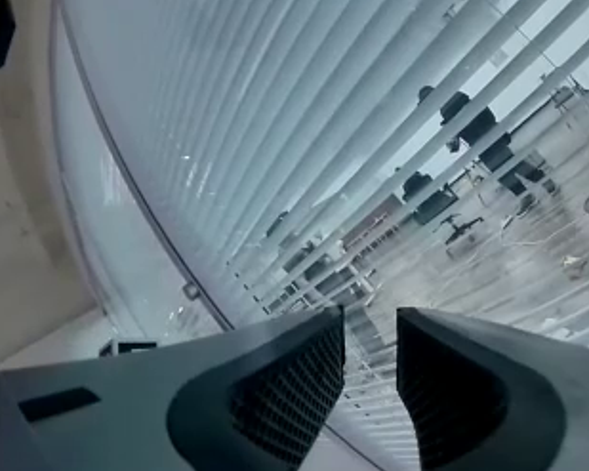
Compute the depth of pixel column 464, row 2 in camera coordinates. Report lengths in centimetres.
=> Roughly 11.4 centimetres from the viewpoint.
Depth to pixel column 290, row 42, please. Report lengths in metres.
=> About 0.204 metres from the camera.
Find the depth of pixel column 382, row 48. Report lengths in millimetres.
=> Somewhere near 161 millimetres.
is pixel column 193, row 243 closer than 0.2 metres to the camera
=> No.
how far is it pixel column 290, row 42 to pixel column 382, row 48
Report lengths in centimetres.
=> The distance is about 8.4 centimetres.
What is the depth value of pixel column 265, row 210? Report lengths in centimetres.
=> The camera is 32.1 centimetres from pixel column 265, row 210.
